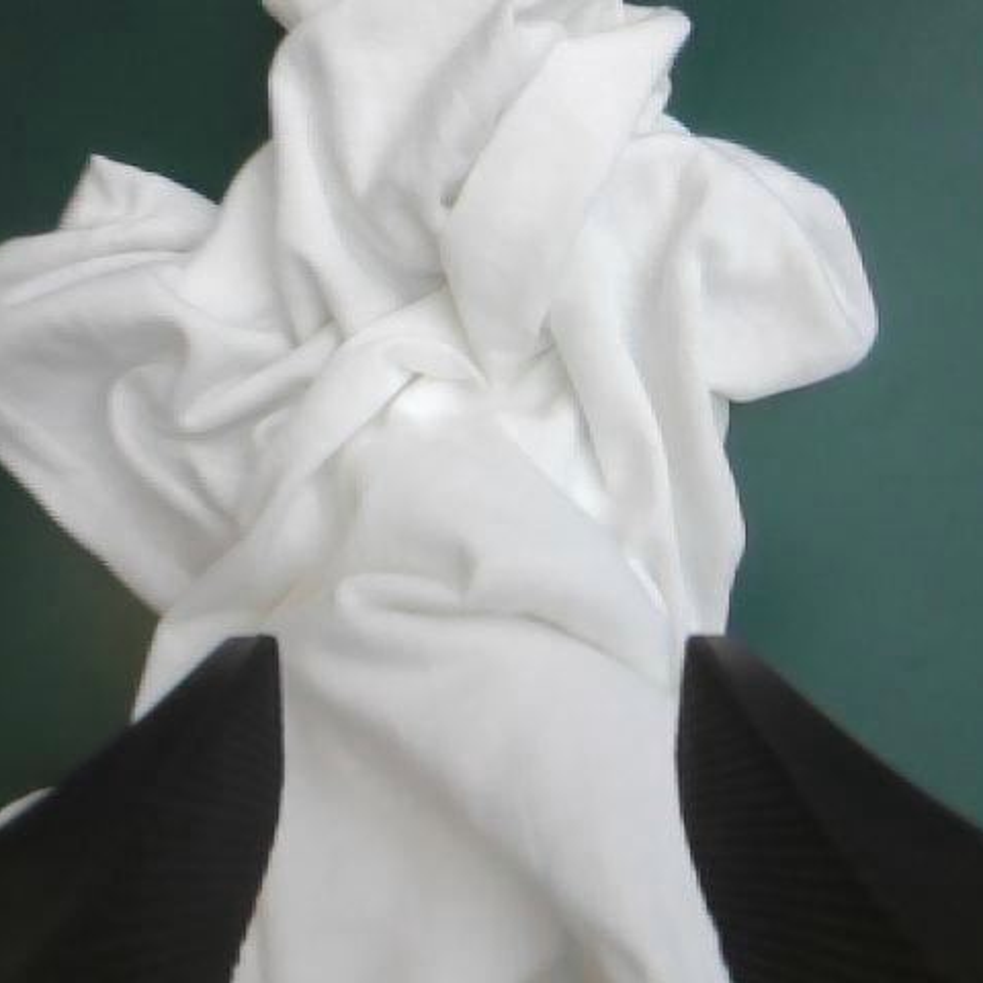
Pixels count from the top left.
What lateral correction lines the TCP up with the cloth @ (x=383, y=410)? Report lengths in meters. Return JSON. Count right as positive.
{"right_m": -0.021}
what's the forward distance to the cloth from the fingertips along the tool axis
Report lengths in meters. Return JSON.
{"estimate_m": 0.113}
